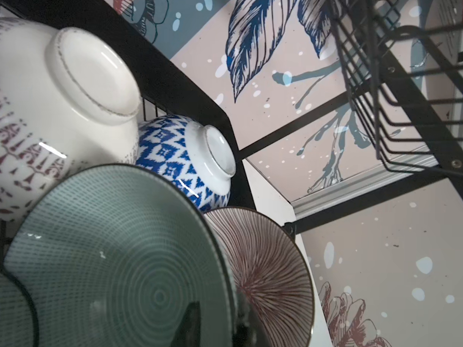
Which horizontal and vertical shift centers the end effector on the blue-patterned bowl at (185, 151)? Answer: 26 mm to the left, 7 mm up
